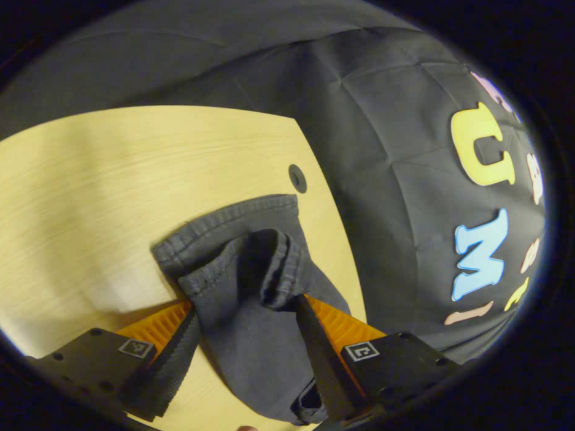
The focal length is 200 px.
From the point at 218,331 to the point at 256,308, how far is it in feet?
0.149

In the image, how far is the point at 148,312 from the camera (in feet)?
0.318

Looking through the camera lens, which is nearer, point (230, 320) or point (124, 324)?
point (124, 324)

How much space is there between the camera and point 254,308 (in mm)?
159

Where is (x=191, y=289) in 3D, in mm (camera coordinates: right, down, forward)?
(-64, 59, 115)

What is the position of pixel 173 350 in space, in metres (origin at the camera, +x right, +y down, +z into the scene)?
(-0.049, 0.074, 0.059)

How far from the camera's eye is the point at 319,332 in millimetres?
91

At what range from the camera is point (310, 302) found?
0.426 feet

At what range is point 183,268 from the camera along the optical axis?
127mm

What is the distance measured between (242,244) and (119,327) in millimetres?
131

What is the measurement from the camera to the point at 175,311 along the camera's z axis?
0.099 m

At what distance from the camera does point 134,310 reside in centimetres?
8.9

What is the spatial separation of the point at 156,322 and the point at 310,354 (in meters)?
0.096

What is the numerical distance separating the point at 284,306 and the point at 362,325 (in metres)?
0.068

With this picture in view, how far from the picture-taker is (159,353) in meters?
0.052

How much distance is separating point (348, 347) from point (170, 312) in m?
0.108

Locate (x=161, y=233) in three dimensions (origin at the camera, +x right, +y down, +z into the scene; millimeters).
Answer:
(-94, 16, 125)

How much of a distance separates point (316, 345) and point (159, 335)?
0.085 m

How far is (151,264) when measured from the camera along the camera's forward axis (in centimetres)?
11.1
